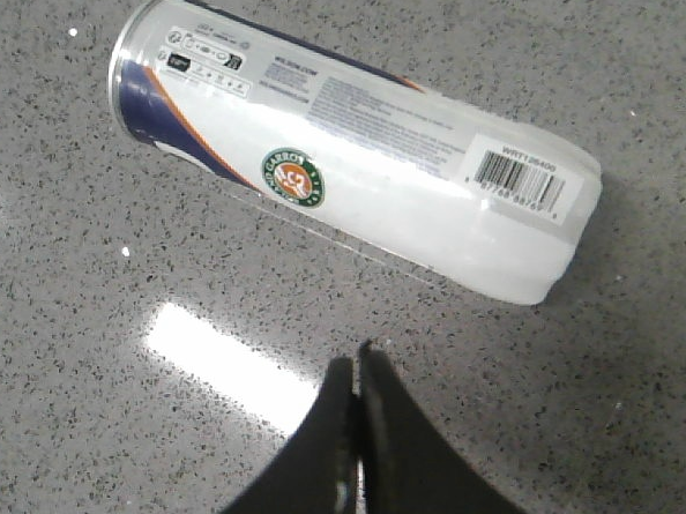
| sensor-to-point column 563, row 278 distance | 0.267m |
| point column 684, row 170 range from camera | 0.267m |
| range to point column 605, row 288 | 0.264m |
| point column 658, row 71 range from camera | 0.275m |
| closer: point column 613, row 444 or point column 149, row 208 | point column 613, row 444 |
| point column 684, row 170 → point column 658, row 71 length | 0.052m |
